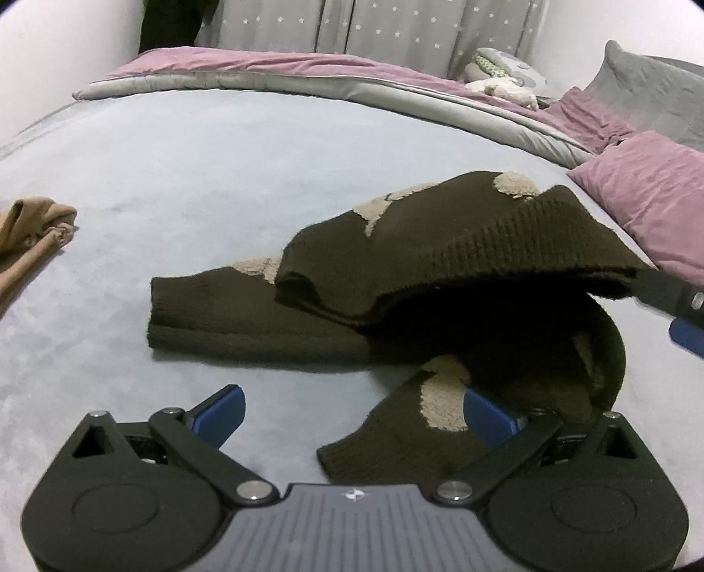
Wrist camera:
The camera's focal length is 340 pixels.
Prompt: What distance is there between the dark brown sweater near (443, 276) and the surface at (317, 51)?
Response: ~2.296m

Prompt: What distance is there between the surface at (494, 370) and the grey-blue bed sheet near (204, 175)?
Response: ~0.419m

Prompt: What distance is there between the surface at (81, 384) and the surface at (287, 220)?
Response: ~0.261m

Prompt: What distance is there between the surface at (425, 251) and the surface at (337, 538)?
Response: ~0.167m

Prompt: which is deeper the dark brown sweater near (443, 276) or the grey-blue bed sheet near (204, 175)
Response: the grey-blue bed sheet

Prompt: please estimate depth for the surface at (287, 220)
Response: ~0.363m

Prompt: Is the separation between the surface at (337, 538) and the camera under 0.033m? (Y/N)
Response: N

